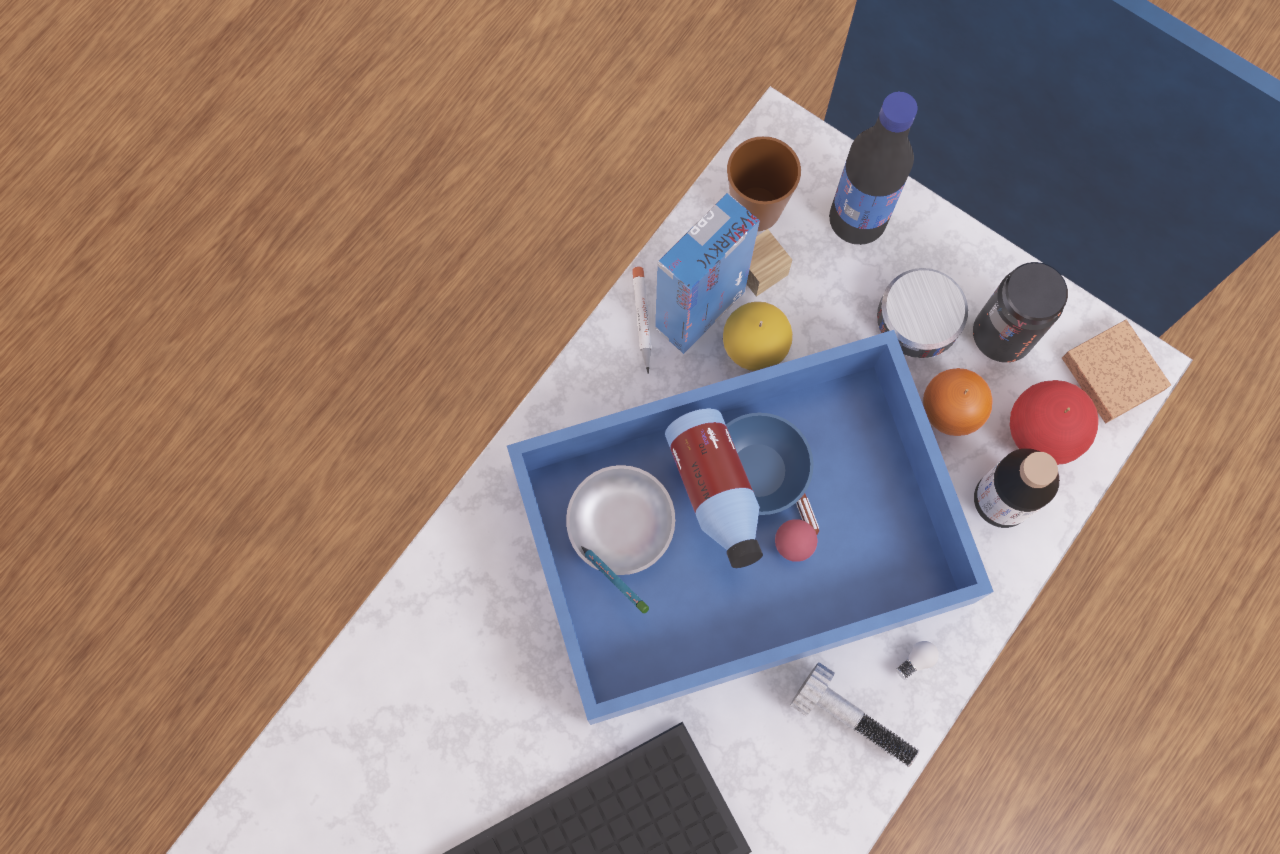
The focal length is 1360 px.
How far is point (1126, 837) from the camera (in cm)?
210.9
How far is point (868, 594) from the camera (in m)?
1.29
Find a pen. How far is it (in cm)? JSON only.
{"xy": [615, 580], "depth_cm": 123.4}
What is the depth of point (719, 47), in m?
2.47
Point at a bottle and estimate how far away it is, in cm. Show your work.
Location: (875, 173)
Edges: (848, 156), (906, 179)
Size in pixels = sqrt((906 - 848)^2 + (179 - 156)^2) = 62 px
Actual size: about 5.8 cm
Distance = focal length * actual size / size in pixels = 1360 * 5.8 / 62 = 127.2 cm
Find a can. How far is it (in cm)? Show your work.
Location: (923, 312)
Edges: (891, 281), (954, 341)
Size in pixels = sqrt((954 - 891)^2 + (341 - 281)^2) = 87 px
Actual size: about 8.5 cm
Distance = focal length * actual size / size in pixels = 1360 * 8.5 / 87 = 132.9 cm
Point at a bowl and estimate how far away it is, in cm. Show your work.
Location: (621, 518)
Edges: (582, 482), (658, 557)
Size in pixels = sqrt((658 - 582)^2 + (557 - 482)^2) = 107 px
Actual size: about 10.0 cm
Distance = focal length * actual size / size in pixels = 1360 * 10.0 / 107 = 127.1 cm
